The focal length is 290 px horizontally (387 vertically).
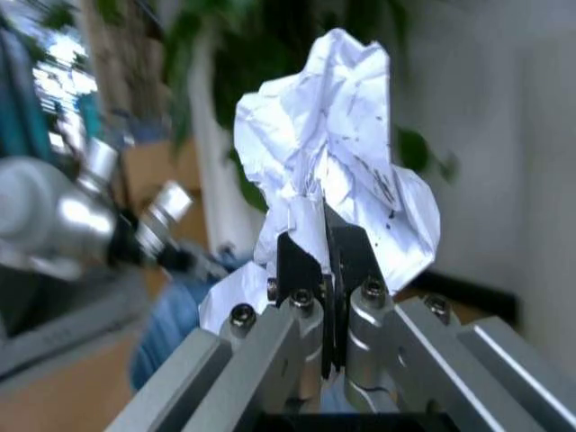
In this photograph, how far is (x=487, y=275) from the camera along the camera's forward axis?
33.65 inches

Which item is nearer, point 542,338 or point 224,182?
point 542,338

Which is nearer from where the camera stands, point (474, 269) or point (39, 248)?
point (39, 248)

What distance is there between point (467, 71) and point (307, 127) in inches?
33.68

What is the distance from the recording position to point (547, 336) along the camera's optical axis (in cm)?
74.6

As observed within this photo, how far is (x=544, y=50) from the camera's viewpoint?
2.182 ft

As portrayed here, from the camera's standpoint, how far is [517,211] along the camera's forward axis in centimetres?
76.0

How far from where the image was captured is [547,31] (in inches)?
25.72

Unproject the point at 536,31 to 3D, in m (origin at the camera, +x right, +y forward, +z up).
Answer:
(0.580, 0.671, 0.324)

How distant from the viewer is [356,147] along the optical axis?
0.528ft

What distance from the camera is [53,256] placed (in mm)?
454

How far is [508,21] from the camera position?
71.1 centimetres

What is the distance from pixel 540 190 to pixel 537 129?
11.3 centimetres

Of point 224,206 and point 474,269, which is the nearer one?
point 474,269

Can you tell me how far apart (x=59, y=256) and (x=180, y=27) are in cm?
41.3

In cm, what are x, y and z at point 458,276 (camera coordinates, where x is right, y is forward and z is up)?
(55.3, 93.4, -14.2)

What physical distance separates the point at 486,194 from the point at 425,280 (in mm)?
291
